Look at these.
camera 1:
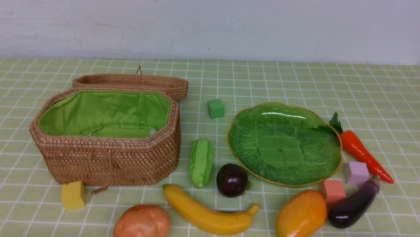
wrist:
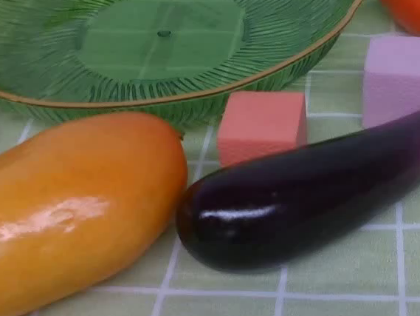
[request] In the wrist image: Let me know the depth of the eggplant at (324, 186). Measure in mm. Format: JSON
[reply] {"value_mm": 253}
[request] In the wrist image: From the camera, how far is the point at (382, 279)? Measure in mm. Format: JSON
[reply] {"value_mm": 258}
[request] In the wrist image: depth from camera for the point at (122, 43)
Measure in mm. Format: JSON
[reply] {"value_mm": 419}
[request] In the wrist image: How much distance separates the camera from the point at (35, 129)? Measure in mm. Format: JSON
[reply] {"value_mm": 365}
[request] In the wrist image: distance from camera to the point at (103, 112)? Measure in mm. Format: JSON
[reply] {"value_mm": 315}
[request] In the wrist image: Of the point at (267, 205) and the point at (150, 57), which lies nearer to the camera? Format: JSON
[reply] {"value": "point at (267, 205)"}
